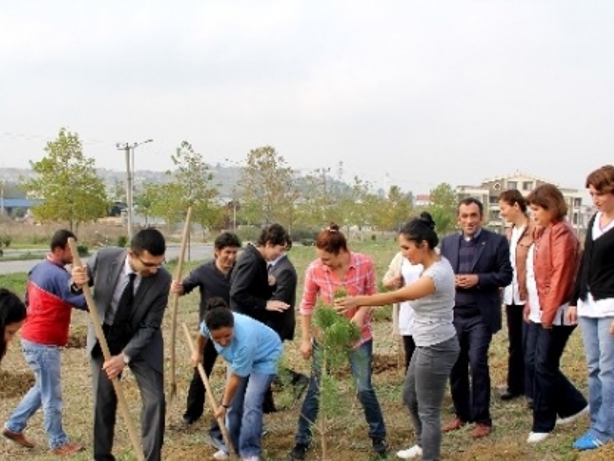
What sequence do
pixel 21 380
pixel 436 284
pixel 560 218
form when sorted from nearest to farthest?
pixel 436 284
pixel 560 218
pixel 21 380

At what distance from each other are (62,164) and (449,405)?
74.8 feet

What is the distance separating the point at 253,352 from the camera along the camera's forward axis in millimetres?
5492

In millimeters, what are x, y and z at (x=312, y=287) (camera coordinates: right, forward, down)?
(40, 5758, 407)

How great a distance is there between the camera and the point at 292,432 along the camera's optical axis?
21.5ft

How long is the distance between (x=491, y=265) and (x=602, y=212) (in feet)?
3.22

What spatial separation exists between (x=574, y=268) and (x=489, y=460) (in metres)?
1.47

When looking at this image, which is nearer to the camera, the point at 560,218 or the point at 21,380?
the point at 560,218

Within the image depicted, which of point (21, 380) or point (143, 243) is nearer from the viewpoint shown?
point (143, 243)

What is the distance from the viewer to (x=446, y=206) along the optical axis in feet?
172

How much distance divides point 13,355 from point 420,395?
23.5ft

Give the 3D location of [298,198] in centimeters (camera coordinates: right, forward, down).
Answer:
(-47, 4270, -171)

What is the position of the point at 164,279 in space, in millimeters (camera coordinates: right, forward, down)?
(-929, 5224, 316)

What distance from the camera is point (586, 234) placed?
5492 millimetres

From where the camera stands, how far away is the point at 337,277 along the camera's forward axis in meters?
5.68

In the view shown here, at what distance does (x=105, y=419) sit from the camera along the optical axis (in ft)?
17.3

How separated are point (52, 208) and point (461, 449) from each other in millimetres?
23864

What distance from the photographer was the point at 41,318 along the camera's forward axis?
6.16m

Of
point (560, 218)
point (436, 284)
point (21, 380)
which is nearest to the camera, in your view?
point (436, 284)

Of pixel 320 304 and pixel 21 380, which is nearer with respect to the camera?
pixel 320 304

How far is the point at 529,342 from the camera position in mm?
6313

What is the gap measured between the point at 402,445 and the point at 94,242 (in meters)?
38.1

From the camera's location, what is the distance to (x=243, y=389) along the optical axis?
5.87 meters
